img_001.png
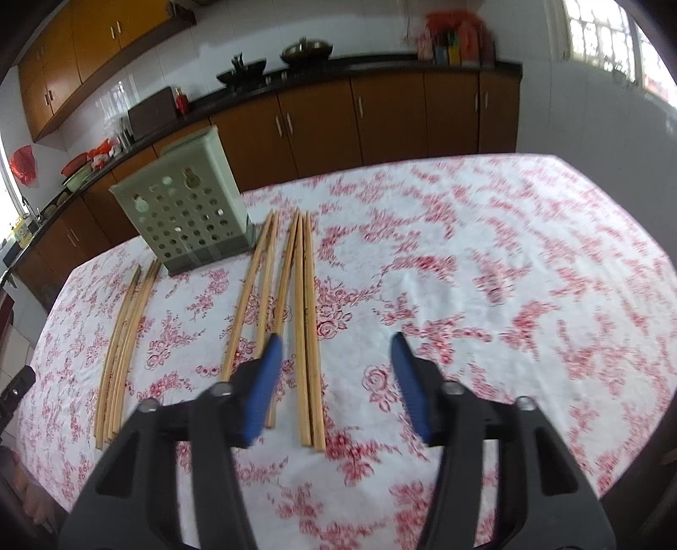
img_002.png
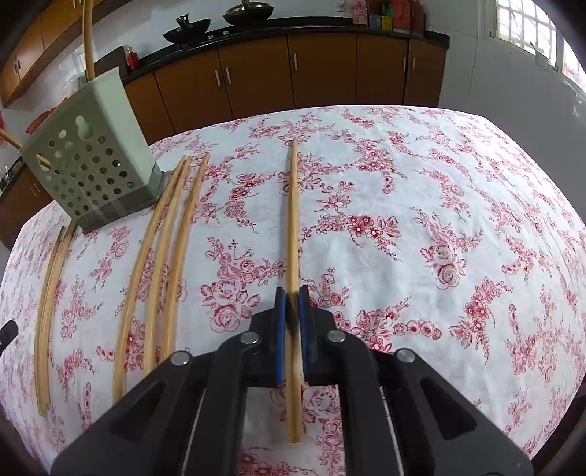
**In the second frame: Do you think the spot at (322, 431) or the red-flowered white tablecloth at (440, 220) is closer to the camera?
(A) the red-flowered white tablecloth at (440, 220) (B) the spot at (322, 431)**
(B)

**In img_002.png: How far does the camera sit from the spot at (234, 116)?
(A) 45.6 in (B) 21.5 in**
(A)

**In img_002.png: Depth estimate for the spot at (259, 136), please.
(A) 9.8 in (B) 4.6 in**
(A)

